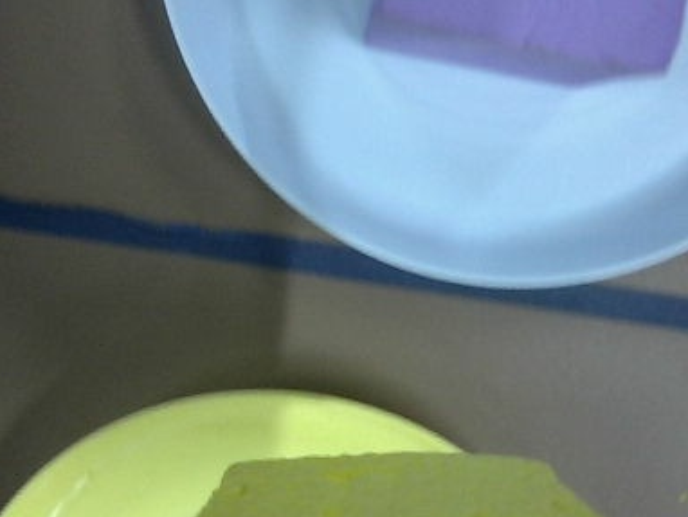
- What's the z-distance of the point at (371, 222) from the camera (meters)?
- Its depth is about 0.229 m.
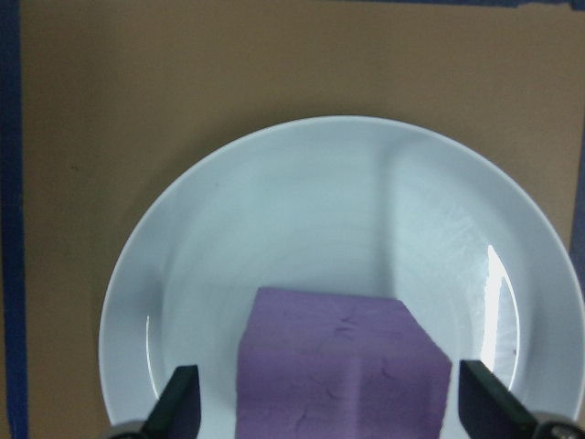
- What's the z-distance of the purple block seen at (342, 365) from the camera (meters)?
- Its depth is about 0.123 m.
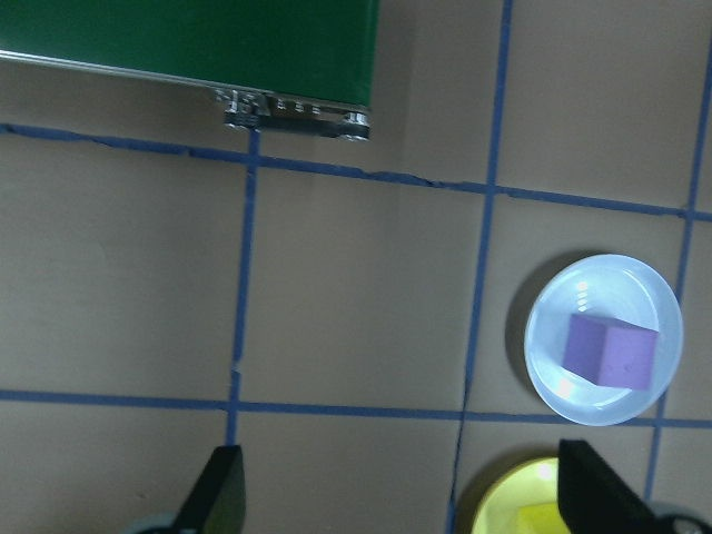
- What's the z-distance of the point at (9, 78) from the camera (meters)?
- Its depth is about 0.451 m.
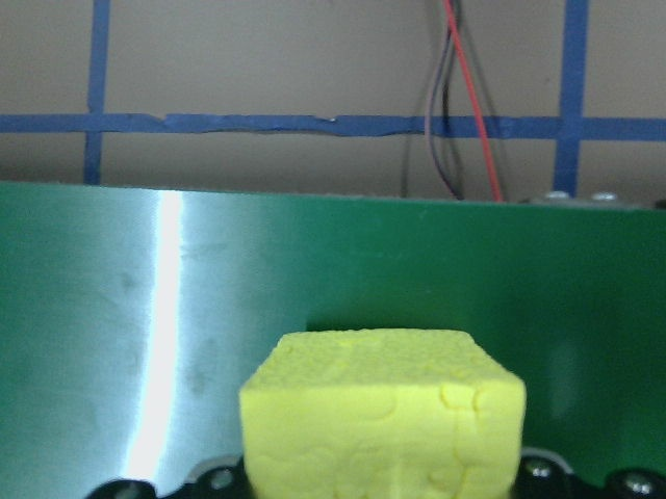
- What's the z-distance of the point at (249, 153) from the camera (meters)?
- Its depth is about 0.241 m.
